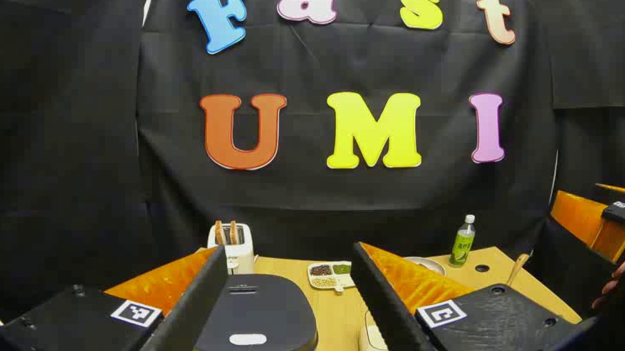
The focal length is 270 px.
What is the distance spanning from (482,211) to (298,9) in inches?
42.81

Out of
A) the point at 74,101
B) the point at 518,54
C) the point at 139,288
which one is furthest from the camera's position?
the point at 518,54

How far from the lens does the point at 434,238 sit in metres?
0.93

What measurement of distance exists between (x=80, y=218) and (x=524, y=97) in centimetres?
160.7

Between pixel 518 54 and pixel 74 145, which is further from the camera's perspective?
pixel 518 54

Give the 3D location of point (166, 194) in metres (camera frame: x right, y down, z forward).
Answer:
(-0.541, 0.100, 0.901)

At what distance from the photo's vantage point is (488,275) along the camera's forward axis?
0.62 meters

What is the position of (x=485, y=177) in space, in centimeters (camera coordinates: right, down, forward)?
(63.2, 3.7, 84.1)

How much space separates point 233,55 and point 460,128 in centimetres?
87.8

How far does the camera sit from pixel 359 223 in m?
0.92

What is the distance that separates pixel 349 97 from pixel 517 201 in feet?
2.56

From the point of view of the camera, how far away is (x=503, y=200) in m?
0.81

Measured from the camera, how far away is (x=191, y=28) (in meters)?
0.81

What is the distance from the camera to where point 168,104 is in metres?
0.84

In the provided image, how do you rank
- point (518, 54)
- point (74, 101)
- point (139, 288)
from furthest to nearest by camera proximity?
point (518, 54)
point (74, 101)
point (139, 288)

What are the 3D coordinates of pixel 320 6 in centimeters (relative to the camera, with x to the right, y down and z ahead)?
(3.8, -68.9, 78.9)

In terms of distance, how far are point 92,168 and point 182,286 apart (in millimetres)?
843

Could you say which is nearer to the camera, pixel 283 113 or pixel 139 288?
pixel 139 288

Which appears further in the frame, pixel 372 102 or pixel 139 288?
pixel 372 102

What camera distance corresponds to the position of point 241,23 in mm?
811

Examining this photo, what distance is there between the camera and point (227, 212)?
0.91m

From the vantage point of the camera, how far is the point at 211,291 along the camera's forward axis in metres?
0.11

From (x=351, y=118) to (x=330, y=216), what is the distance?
383mm
